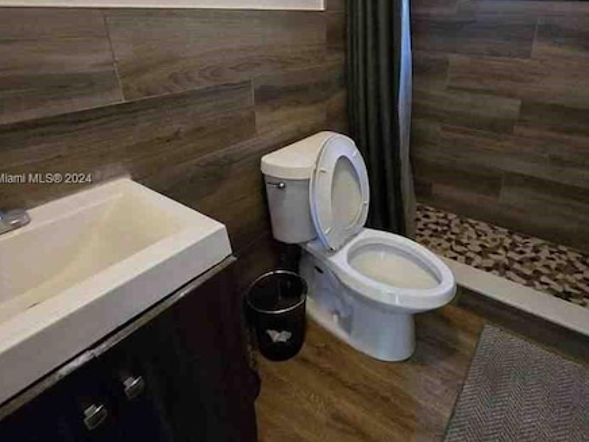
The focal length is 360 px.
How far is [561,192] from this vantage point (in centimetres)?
184

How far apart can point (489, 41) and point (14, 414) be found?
7.26 ft

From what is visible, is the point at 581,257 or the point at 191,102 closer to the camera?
the point at 191,102

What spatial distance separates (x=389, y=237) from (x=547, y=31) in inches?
51.8

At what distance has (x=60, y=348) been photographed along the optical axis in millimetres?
651

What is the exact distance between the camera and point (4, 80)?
829 millimetres

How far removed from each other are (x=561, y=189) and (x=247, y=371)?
190 centimetres

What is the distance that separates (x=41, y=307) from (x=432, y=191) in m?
2.21

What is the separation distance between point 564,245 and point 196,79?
2161mm

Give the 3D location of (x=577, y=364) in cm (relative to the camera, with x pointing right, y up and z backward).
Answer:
(118, -60, -142)

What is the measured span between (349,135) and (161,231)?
47.6 inches

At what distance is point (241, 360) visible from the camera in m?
0.97

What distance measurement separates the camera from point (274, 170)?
135 centimetres

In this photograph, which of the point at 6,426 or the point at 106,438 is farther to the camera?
the point at 106,438

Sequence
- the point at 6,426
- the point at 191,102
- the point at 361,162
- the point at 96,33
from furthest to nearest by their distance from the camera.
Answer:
the point at 361,162
the point at 191,102
the point at 96,33
the point at 6,426

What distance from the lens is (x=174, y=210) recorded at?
91 cm

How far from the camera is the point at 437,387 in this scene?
1.41 meters

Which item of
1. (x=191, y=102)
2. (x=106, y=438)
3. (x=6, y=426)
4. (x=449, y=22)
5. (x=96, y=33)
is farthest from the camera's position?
(x=449, y=22)

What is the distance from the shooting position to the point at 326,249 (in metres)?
1.46

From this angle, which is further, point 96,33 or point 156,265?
point 96,33

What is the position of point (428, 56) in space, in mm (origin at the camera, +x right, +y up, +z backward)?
(812, 993, -1984)

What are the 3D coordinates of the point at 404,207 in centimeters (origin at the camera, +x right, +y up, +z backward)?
(59, 7, -185)

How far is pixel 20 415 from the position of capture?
63 cm
